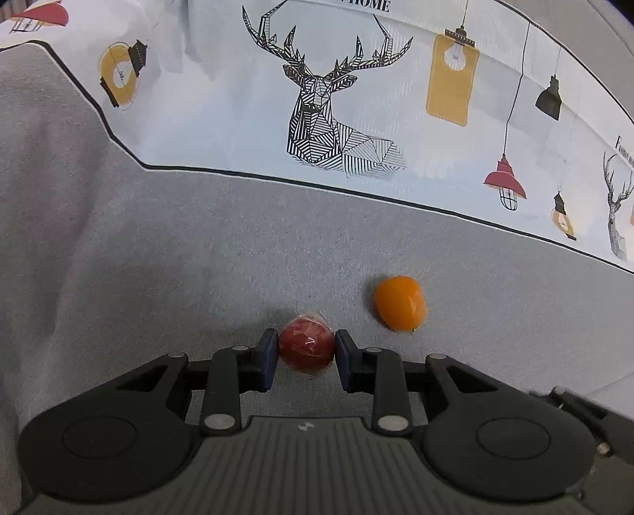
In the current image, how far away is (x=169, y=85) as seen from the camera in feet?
0.816

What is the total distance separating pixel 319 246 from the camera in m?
0.230

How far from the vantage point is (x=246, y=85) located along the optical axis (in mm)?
271

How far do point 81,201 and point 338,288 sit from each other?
21.1 centimetres

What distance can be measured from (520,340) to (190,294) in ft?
0.955

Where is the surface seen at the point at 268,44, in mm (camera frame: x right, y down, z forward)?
(-43, -239, 254)

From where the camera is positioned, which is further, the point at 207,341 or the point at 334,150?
the point at 334,150

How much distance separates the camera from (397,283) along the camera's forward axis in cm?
19.8

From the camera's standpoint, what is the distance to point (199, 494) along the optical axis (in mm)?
38

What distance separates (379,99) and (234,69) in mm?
162

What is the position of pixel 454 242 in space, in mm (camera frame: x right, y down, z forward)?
(140, -21, 259)

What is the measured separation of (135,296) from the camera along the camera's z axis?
18.1 cm

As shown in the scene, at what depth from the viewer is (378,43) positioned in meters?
0.253

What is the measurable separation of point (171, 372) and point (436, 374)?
0.082 meters

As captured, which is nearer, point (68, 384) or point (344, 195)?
point (68, 384)

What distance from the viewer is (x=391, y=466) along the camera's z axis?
47mm

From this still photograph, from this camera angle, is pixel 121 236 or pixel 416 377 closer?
pixel 416 377

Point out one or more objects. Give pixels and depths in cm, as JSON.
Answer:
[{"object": "white cloth", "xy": [222, 118], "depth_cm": 26.6}, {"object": "grey cloth", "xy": [197, 258], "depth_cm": 20.5}, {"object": "small orange fruit", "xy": [400, 303], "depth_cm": 19.2}]
